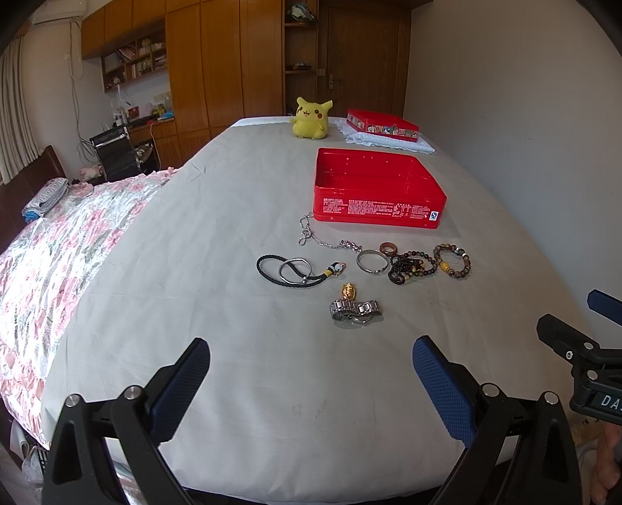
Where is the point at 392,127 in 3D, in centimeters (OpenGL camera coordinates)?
(31.0, 48.4, -83.6)

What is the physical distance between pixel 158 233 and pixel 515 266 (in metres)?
0.697

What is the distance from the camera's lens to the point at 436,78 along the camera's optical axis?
1.599 meters

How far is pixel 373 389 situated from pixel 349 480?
0.328 ft

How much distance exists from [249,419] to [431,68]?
2.622 meters

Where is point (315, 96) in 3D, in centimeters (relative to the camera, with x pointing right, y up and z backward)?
(4.6, 158.5, -218.3)

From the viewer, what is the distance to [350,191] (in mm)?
405

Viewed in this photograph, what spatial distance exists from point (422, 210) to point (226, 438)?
1.468ft

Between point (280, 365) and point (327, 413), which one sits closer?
point (327, 413)

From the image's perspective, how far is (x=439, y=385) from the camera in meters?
0.076

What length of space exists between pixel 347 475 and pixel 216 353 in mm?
189

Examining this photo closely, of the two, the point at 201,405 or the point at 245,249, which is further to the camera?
the point at 245,249

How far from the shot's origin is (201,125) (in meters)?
2.051

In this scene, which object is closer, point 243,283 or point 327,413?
point 327,413

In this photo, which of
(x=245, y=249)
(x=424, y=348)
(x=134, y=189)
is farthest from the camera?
(x=134, y=189)

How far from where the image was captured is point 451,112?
1506 millimetres

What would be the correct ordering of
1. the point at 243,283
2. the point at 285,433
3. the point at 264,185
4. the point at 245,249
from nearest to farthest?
1. the point at 285,433
2. the point at 243,283
3. the point at 245,249
4. the point at 264,185

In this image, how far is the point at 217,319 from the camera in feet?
0.935

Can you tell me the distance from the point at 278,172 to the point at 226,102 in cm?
192.1

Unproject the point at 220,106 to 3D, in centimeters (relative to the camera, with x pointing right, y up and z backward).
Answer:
(-84.0, 138.5, -194.5)

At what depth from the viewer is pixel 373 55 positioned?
206.7 cm

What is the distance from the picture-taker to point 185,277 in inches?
13.28

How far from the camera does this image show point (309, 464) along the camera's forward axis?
165mm
